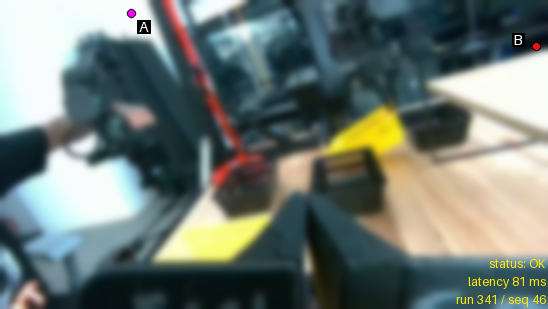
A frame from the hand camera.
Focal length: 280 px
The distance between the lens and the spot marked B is 2.18 meters.
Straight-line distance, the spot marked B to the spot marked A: 3.24 meters.
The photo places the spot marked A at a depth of 2.22 meters.
